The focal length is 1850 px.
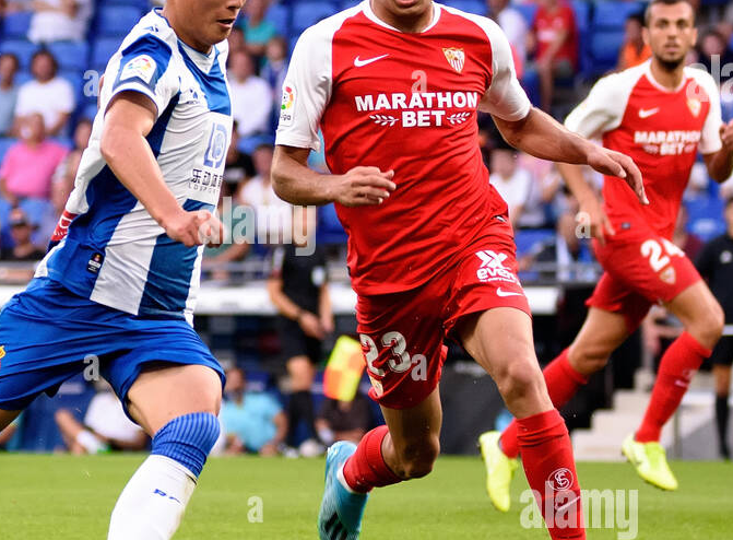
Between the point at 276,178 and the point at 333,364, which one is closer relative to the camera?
the point at 276,178

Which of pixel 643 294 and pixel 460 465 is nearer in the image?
pixel 643 294

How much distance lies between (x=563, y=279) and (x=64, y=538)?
7.87 meters

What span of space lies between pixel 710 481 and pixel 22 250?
7.16m

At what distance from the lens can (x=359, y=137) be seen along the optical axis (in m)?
6.57

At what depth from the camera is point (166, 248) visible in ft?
19.0

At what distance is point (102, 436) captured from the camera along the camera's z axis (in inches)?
674

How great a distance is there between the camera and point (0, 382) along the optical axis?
5808 millimetres

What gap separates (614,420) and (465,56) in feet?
33.3

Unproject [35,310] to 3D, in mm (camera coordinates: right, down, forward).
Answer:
(-1053, 130, 5850)

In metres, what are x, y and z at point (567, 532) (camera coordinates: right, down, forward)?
(0.64, 0.84, 5.99)

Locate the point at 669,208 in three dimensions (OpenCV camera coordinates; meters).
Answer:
(1.73, -0.35, 10.76)

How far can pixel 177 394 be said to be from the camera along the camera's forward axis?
5685mm

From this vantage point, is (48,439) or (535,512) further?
(48,439)

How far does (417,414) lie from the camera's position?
6.93 m

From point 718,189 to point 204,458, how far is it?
1239 centimetres

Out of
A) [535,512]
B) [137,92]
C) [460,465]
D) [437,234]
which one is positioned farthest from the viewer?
[460,465]

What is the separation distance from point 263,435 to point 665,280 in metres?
7.50

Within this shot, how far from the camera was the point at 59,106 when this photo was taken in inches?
734

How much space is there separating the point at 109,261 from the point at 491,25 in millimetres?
1775

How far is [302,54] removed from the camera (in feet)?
21.5

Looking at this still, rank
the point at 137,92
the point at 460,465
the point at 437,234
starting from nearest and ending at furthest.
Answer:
the point at 137,92 < the point at 437,234 < the point at 460,465

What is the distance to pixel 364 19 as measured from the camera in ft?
21.8
